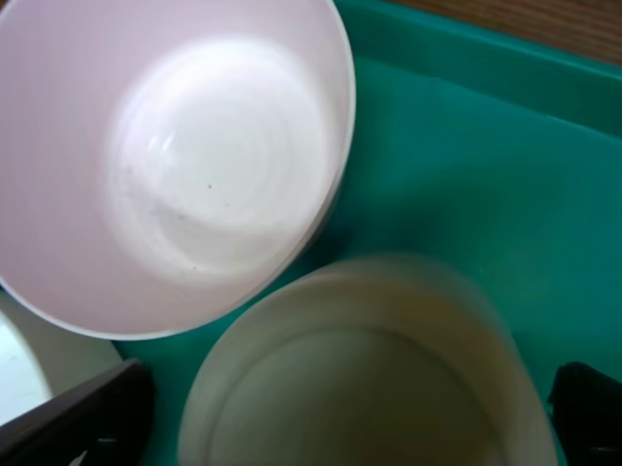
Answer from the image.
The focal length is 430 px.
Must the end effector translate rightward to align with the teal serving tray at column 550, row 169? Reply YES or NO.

YES.

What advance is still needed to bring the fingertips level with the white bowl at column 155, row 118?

3.3 inches.

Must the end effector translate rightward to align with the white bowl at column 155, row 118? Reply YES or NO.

NO.

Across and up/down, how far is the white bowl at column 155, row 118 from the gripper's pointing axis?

2.8 inches left, 1.7 inches up.

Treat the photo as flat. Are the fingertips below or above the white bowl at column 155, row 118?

Below.

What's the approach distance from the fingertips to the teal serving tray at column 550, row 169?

2.6 inches.

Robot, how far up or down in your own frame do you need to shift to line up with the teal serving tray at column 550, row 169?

1.2 inches up.

